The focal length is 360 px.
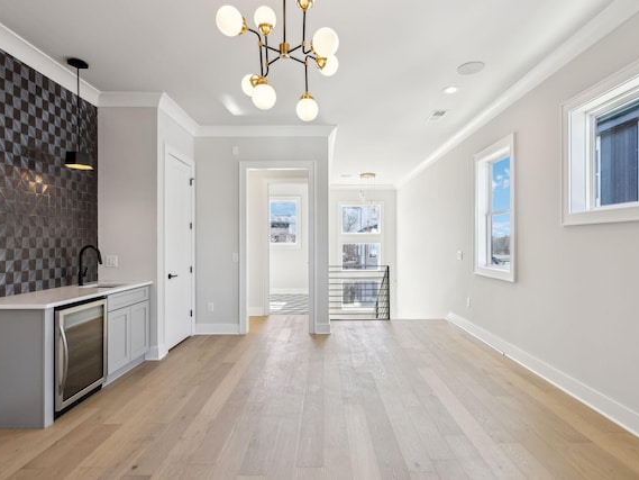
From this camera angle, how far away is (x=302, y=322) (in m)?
5.65

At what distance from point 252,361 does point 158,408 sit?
1.16m

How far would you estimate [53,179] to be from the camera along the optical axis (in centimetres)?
332

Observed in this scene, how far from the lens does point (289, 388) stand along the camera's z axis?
3.12 m

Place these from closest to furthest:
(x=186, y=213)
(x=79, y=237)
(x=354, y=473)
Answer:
(x=354, y=473) → (x=79, y=237) → (x=186, y=213)

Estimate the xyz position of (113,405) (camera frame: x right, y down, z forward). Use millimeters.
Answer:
(-1609, 1296, 2877)

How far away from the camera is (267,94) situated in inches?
74.6

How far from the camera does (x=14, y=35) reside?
2.83 metres

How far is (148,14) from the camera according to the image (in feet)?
8.40

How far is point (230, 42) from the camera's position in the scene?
2.90 m

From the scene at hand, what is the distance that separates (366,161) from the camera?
7045mm

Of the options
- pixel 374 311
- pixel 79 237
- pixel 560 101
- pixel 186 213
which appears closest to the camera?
pixel 560 101

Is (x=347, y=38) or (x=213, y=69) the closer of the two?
(x=347, y=38)

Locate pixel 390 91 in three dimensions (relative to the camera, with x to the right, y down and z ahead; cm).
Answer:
(75, -155, 375)

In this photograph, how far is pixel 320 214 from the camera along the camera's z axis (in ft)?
16.0

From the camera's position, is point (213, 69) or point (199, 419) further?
point (213, 69)

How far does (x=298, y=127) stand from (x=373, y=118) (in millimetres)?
1026

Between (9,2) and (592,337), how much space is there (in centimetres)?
476

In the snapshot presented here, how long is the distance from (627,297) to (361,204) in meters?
8.01

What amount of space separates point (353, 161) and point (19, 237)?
5.32 meters

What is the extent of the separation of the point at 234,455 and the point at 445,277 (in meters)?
4.68

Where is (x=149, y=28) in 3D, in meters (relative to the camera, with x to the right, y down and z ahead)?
(-1.27, -1.58, 2.74)
